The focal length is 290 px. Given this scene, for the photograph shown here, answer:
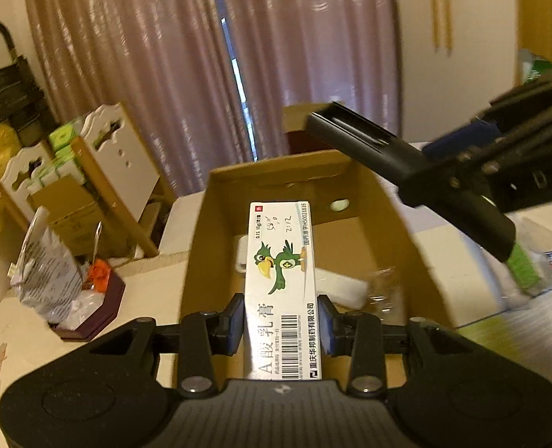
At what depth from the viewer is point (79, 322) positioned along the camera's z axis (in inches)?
25.33

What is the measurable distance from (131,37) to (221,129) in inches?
27.08

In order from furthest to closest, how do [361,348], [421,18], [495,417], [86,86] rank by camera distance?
[86,86] → [421,18] → [361,348] → [495,417]

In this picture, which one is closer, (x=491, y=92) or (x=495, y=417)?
(x=495, y=417)

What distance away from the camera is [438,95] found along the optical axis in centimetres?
97.9

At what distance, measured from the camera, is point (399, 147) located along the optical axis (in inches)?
6.40

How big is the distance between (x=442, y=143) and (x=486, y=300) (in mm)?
268

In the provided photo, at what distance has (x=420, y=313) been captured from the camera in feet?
0.754

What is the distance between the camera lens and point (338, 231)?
1.442ft

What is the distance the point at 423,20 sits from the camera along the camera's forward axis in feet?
2.803

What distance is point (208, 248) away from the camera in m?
0.327

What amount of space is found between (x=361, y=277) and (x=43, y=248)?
866 mm

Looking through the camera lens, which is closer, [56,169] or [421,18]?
[56,169]

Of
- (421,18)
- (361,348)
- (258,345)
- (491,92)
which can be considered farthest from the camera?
(421,18)

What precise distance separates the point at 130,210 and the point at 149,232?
0.161 metres

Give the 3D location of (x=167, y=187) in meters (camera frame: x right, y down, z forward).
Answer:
(-0.482, -0.162, 1.232)

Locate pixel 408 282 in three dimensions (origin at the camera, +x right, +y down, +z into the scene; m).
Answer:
(0.130, 0.057, 0.262)

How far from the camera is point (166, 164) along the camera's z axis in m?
1.513

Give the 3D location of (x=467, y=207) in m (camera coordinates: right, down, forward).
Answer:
(0.103, -0.009, 0.132)

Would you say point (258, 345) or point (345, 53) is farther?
point (345, 53)

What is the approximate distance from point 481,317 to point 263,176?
1.136ft

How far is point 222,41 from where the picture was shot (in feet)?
3.661

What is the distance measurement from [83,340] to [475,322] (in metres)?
0.910
